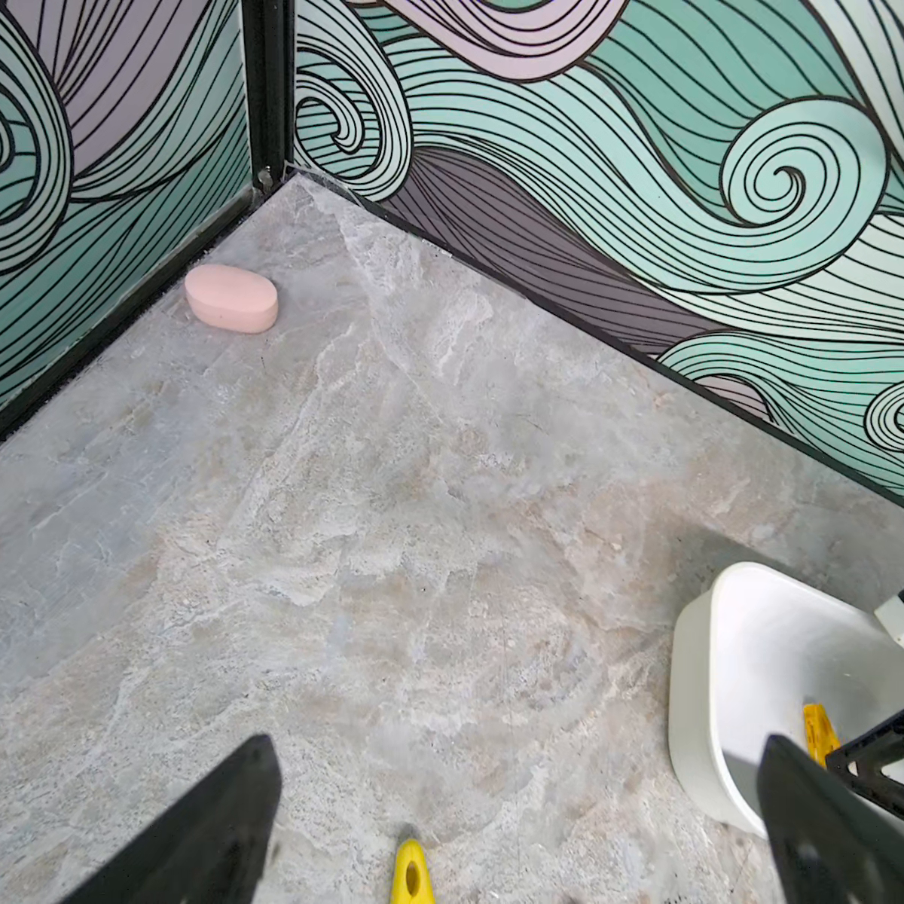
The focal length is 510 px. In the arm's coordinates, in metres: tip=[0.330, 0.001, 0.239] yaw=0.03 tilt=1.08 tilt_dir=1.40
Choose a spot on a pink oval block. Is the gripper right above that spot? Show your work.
Pink oval block: at (230, 297)
Going straight down, the gripper lands at: (372, 794)
Offset right in the picture ≈ -0.147 m
Offset up in the picture ≈ 0.285 m
Picture right, in the arm's axes = (cos(yaw), sin(yaw)) = (cos(0.03), sin(0.03)) = (1.000, 0.030)
Picture up, in the arm's axes = (-sin(yaw), cos(yaw)) = (-0.030, 1.000)
Move = offset right × picture right + offset up × picture up = -0.147 × (1.000, 0.030) + 0.285 × (-0.030, 1.000) = (-0.156, 0.281) m
Goal = tip + move = (0.330, 0.001) + (-0.156, 0.281) = (0.174, 0.282) m
Length of the move = √((-0.156)² + 0.281²) = 0.321 m
Lined up (within 0.02 m)? 0.321 ≥ 0.02, so no
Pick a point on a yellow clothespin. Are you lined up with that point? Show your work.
Yellow clothespin: at (410, 871)
Going straight down, the gripper lands at: (372, 794)
Offset right in the picture ≈ 0.025 m
Offset up in the picture ≈ -0.034 m
Picture right, in the arm's axes = (cos(yaw), sin(yaw)) = (cos(0.03), sin(0.03)) = (1.000, 0.030)
Picture up, in the arm's axes = (-sin(yaw), cos(yaw)) = (-0.030, 1.000)
Move = offset right × picture right + offset up × picture up = 0.025 × (1.000, 0.030) + (-0.034) × (-0.030, 1.000) = (0.026, -0.033) m
Goal = tip + move = (0.330, 0.001) + (0.026, -0.033) = (0.356, -0.032) m
Length of the move = √(0.026² + (-0.033)²) = 0.042 m
Lined up (within 0.02 m)? 0.042 ≥ 0.02, so no
